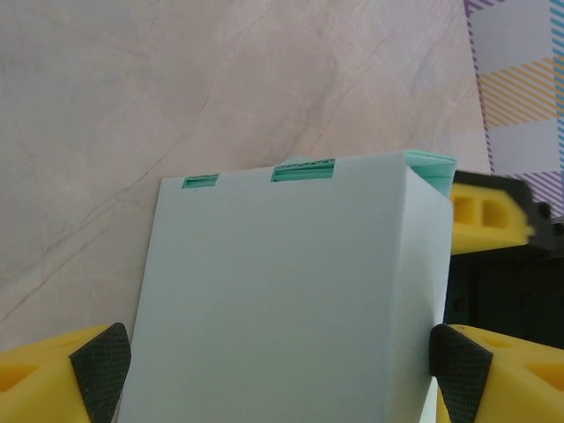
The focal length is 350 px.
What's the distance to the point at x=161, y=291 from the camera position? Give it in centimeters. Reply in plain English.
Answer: The point at x=161, y=291 is at a depth of 12.8 centimeters.
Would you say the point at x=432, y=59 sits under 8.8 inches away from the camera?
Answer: No.
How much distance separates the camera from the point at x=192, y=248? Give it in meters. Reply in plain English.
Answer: The z-distance from the camera to the point at x=192, y=248 is 0.123 meters.
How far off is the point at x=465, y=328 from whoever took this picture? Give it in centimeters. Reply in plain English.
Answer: The point at x=465, y=328 is at a depth of 8.5 centimeters.
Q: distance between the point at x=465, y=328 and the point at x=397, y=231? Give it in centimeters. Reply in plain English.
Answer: The direct distance between the point at x=465, y=328 and the point at x=397, y=231 works out to 3.0 centimeters.
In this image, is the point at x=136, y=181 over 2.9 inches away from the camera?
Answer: Yes.
